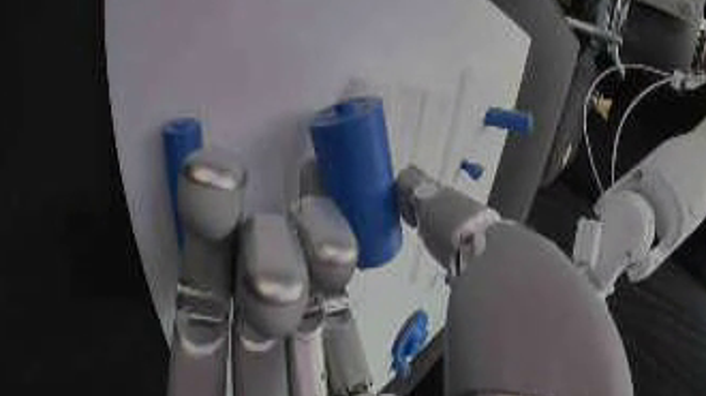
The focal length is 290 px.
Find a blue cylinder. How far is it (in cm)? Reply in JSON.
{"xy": [349, 138], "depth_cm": 11.2}
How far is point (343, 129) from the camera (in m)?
0.111
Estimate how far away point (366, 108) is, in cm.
11.7
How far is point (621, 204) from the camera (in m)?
0.298
